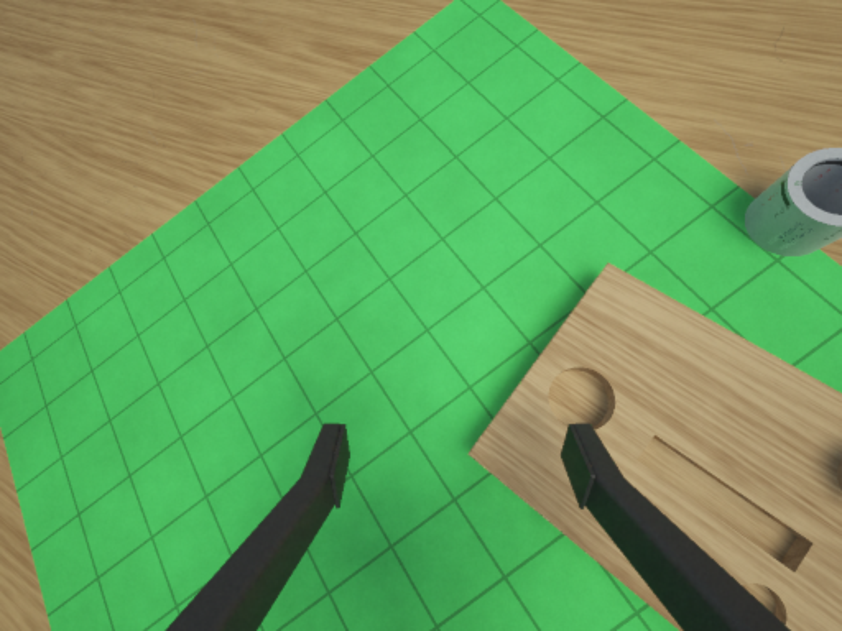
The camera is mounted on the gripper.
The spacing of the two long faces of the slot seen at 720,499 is 1.2 centimeters.
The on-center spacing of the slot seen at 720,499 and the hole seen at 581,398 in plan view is 5.7 centimeters.
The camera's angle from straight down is 19 degrees.
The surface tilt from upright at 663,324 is 90 degrees.
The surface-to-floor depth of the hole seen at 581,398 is 1.2 centimeters.
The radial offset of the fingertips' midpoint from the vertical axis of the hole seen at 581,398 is 4.8 centimeters.
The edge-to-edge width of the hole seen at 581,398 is 2.6 centimeters.
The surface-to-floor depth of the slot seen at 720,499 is 0.8 centimeters.
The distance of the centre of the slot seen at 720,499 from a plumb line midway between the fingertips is 9.2 centimeters.
